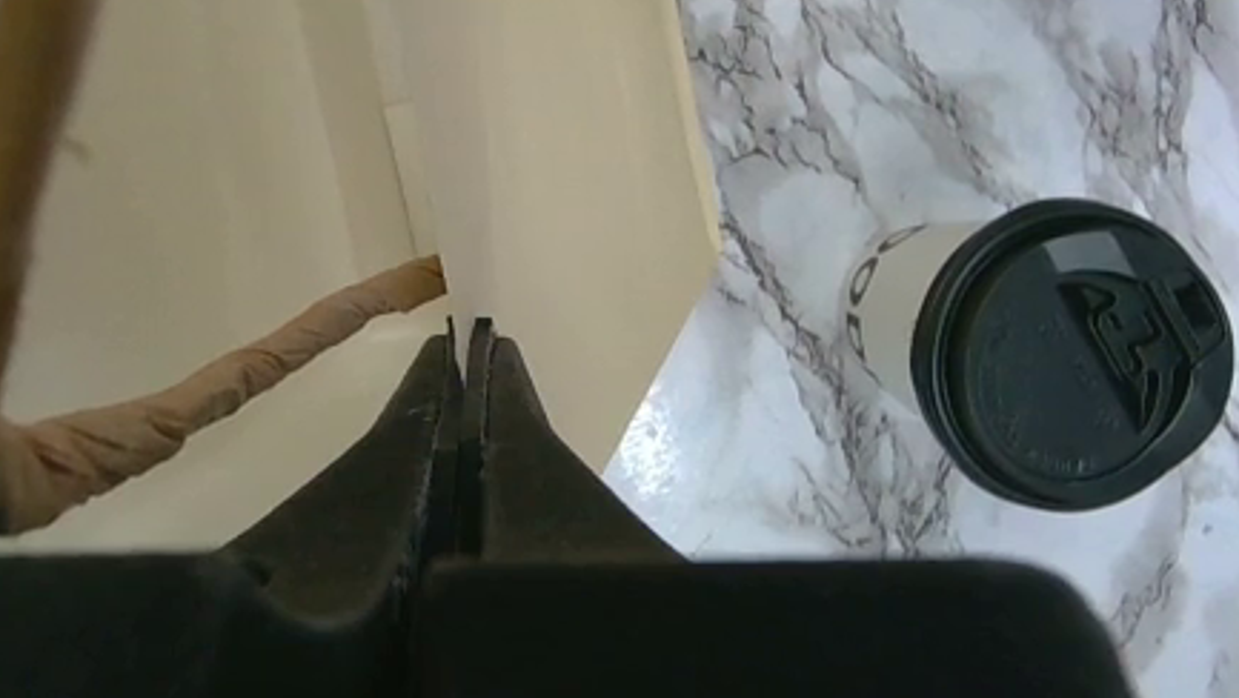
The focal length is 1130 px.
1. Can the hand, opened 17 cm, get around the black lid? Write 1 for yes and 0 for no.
1
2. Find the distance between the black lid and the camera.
31.4 cm.
